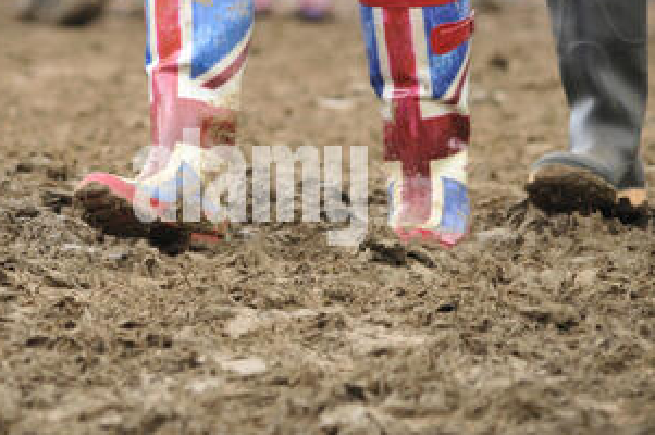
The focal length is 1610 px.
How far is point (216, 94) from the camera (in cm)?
193.1
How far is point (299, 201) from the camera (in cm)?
222.2
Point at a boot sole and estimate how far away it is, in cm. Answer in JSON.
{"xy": [129, 225], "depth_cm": 192.6}
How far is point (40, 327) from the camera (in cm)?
173.2
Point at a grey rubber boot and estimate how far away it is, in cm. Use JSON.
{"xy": [597, 64], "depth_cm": 218.4}
